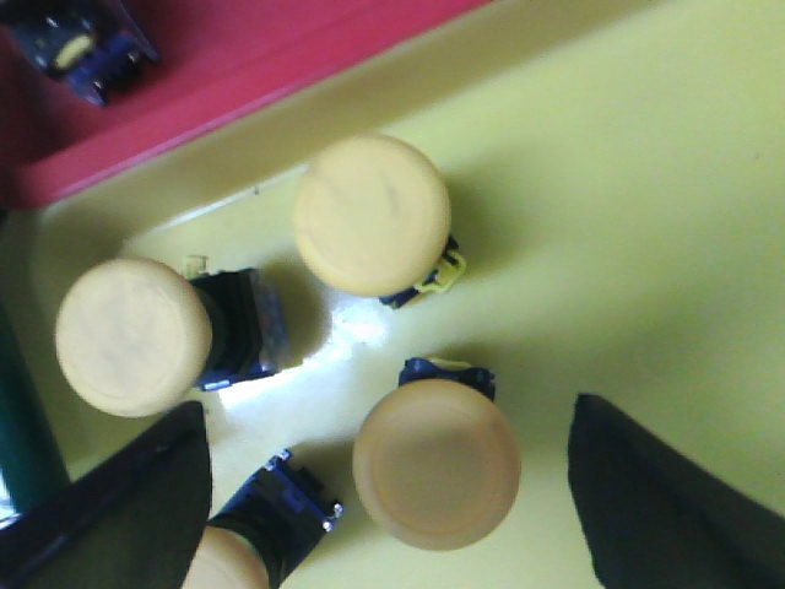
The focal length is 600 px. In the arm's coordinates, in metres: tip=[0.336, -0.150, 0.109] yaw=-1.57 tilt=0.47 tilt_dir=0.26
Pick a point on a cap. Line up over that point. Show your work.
Cap: pixel (372, 201)
Going straight down, the gripper lands at: (416, 428)
Gap right in the image ≈ -0.009 m
Gap up in the image ≈ 0.054 m
Image right, in the arm's axes = (cos(yaw), sin(yaw)) = (cos(-1.57), sin(-1.57)) = (0.001, -1.000)
Image up, in the arm's axes = (-sin(yaw), cos(yaw)) = (1.000, 0.001)
Move = gap right × image right + gap up × image up = -0.009 × (0.001, -1.000) + 0.054 × (1.000, 0.001) = (0.054, 0.009) m
New position = tip + move = (0.336, -0.150) + (0.054, 0.009) = (0.390, -0.141) m
Length of the move = √(0.054² + 0.009²) = 0.055 m
Already lined up (within 0.02 m)? 0.055 ≥ 0.02, so no
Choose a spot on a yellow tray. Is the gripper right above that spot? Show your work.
Yellow tray: pixel (604, 135)
Going straight down, the gripper lands at: (416, 428)
Gap right in the image ≈ 0.061 m
Gap up in the image ≈ 0.090 m
Image right, in the arm's axes = (cos(yaw), sin(yaw)) = (cos(-1.57), sin(-1.57)) = (0.001, -1.000)
Image up, in the arm's axes = (-sin(yaw), cos(yaw)) = (1.000, 0.001)
Move = gap right × image right + gap up × image up = 0.061 × (0.001, -1.000) + 0.090 × (1.000, 0.001) = (0.090, -0.061) m
New position = tip + move = (0.336, -0.150) + (0.090, -0.061) = (0.426, -0.211) m
Length of the move = √(0.090² + (-0.061)²) = 0.109 m
Lined up (within 0.02 m)? 0.109 ≥ 0.02, so no
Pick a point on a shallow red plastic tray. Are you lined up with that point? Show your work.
Shallow red plastic tray: pixel (236, 55)
Going straight down, the gripper lands at: (416, 428)
Gap right in the image ≈ -0.071 m
Gap up in the image ≈ 0.128 m
Image right, in the arm's axes = (cos(yaw), sin(yaw)) = (cos(-1.57), sin(-1.57)) = (0.001, -1.000)
Image up, in the arm's axes = (-sin(yaw), cos(yaw)) = (1.000, 0.001)
Move = gap right × image right + gap up × image up = -0.071 × (0.001, -1.000) + 0.128 × (1.000, 0.001) = (0.128, 0.071) m
New position = tip + move = (0.336, -0.150) + (0.128, 0.071) = (0.464, -0.079) m
Length of the move = √(0.128² + 0.071²) = 0.146 m
Lined up (within 0.02 m)? 0.146 ≥ 0.02, so no
